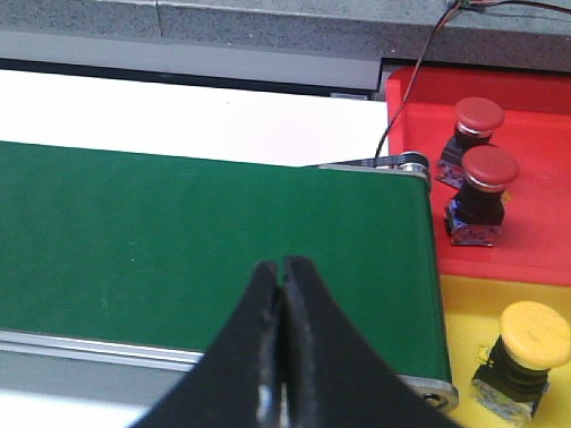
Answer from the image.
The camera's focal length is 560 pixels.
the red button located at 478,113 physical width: 4 cm.
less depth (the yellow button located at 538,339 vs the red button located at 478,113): The yellow button.
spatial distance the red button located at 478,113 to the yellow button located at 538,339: 19 cm.
